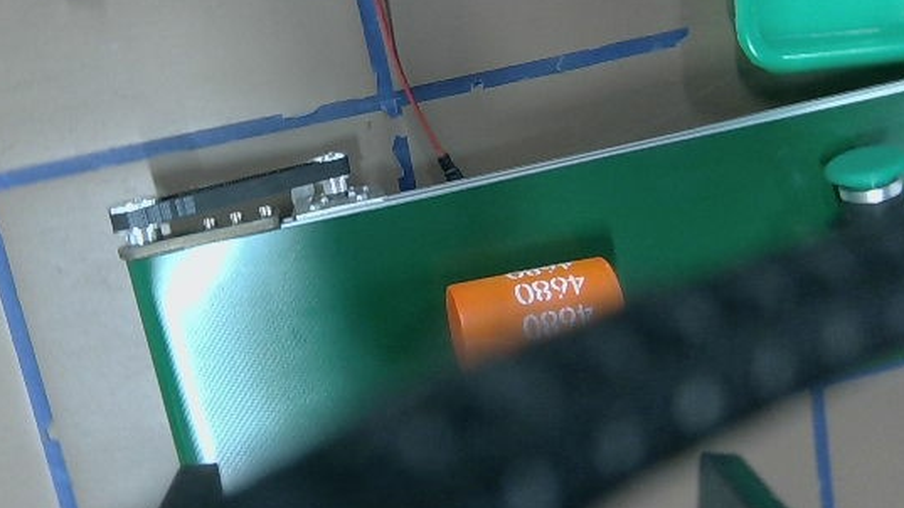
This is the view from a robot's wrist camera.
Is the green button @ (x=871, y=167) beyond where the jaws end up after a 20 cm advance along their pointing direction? Yes
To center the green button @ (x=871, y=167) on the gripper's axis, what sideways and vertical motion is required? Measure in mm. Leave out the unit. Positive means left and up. (-237, 44)
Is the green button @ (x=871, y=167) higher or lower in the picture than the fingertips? Higher
